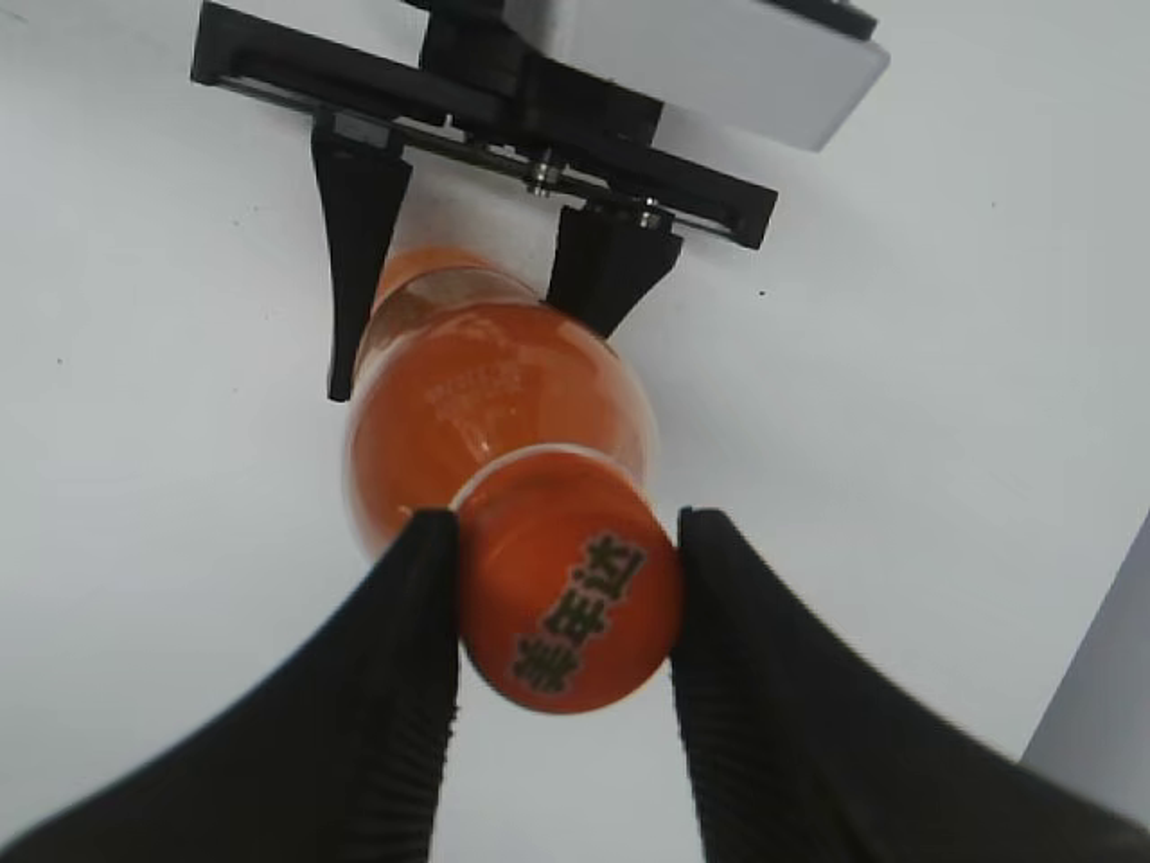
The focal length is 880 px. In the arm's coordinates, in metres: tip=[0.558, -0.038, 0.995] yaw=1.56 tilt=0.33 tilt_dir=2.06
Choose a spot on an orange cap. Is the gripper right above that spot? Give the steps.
Orange cap: at (577, 621)
Spot straight below the gripper: (571, 584)
Error right in the picture ~ -0.004 m
Error up in the picture ~ 0.004 m
Picture right, in the arm's axes = (cos(yaw), sin(yaw)) = (cos(1.56), sin(1.56)) = (0.011, 1.000)
Picture up, in the arm's axes = (-sin(yaw), cos(yaw)) = (-1.000, 0.011)
Move = error right * picture right + error up * picture up = -0.004 * (0.011, 1.000) + 0.004 * (-1.000, 0.011) = (-0.004, -0.004) m
New position = tip + move = (0.558, -0.038) + (-0.004, -0.004) = (0.554, -0.042) m
Distance to move = sqrt((-0.004)**2 + (-0.004)**2) = 0.006 m
Lined up (within 0.02 m)? 0.006 < 0.02, so yes
